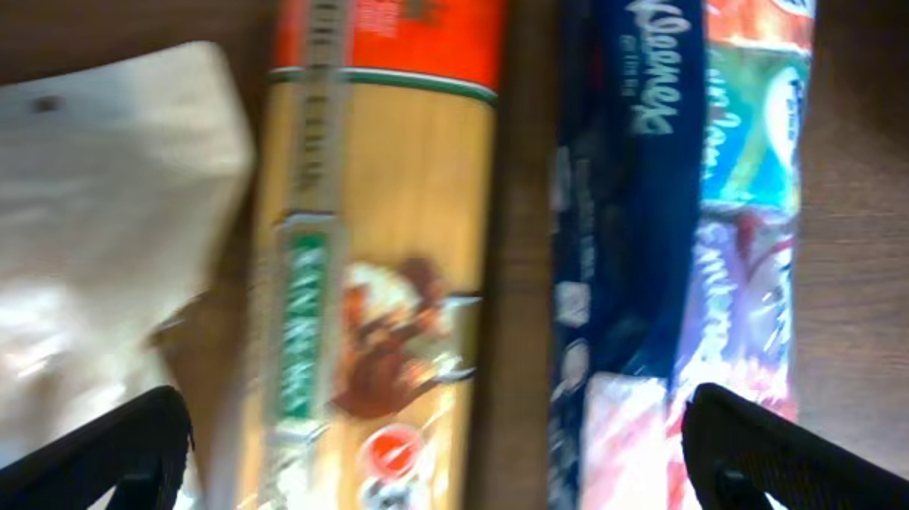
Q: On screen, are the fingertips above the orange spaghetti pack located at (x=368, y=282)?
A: Nope.
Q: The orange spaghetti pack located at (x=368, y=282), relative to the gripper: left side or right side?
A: It's left for the orange spaghetti pack located at (x=368, y=282).
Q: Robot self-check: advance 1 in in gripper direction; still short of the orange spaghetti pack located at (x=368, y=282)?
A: yep
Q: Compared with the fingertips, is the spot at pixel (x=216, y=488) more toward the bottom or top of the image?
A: The spot at pixel (x=216, y=488) is nearer the bottom of the image than the fingertips.
